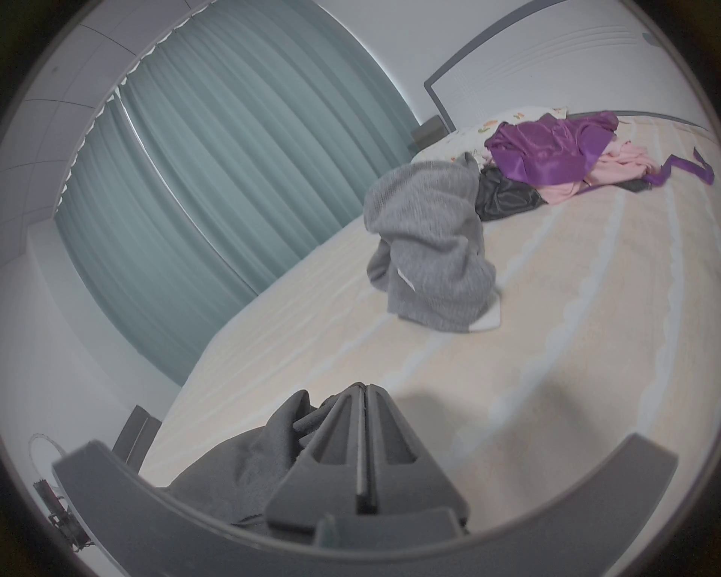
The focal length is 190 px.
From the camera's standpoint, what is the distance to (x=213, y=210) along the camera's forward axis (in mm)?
1063

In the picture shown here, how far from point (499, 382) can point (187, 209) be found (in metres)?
1.69

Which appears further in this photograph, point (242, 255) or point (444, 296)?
point (242, 255)

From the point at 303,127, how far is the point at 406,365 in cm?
143.9

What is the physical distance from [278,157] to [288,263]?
0.72 metres

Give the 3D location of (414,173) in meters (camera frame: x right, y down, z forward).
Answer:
(0.070, -0.146, 0.221)

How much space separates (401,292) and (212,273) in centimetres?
153.5

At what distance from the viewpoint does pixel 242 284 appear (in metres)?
1.30

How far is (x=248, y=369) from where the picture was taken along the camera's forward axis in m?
0.35

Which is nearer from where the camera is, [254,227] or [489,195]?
[489,195]

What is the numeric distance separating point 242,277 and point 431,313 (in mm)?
1448

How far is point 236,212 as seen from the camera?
1.11 metres

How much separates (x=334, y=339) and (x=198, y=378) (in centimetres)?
72.6

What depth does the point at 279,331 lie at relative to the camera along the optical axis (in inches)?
15.86

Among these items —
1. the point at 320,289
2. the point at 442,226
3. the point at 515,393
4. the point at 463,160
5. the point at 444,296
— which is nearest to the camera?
the point at 515,393

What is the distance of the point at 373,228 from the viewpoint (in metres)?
0.23

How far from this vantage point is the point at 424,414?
119mm

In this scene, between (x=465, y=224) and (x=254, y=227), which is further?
(x=254, y=227)

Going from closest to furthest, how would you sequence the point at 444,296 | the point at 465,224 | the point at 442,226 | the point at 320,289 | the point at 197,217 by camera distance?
the point at 444,296 → the point at 442,226 → the point at 465,224 → the point at 320,289 → the point at 197,217

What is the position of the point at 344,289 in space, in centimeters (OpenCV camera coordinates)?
(-2.8, 0.2, 36.1)

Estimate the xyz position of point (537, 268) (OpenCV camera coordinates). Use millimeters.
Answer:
(166, -19, 142)

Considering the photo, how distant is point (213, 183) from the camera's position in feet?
3.27

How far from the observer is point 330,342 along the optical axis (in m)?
0.26
